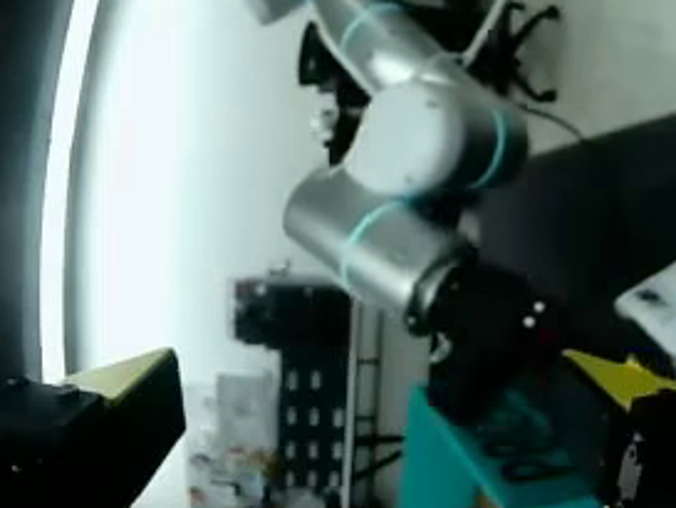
**Question:** how far between the spot at pixel (548, 204) and the spot at pixel (511, 246)
(in metres) Number only.
**Answer:** 0.142

**Question:** From where the camera stands, is the spot at pixel (652, 229) or the spot at pixel (35, 182) closer?
**Answer:** spot at pixel (652, 229)

**Question:** which one is more distant the spot at pixel (580, 320) or the spot at pixel (102, 216)
**Answer:** spot at pixel (102, 216)

**Question:** Along the camera's optical axis, how much farther is the spot at pixel (511, 246) than the spot at pixel (548, 204) (metres)? Number only.
**Answer:** 0.128

